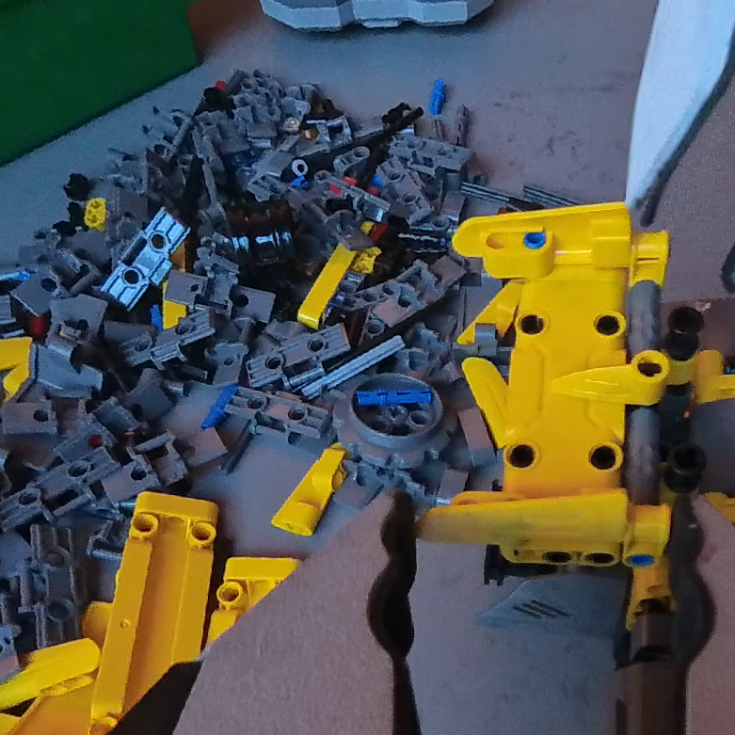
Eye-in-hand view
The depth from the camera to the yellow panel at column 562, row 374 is 157 mm.
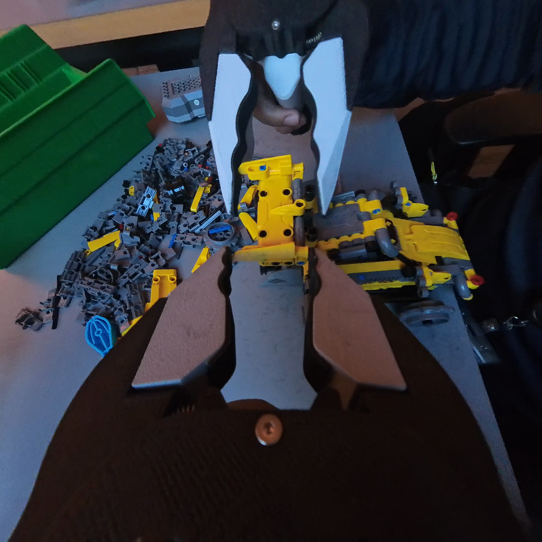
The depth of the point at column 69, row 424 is 54 mm.
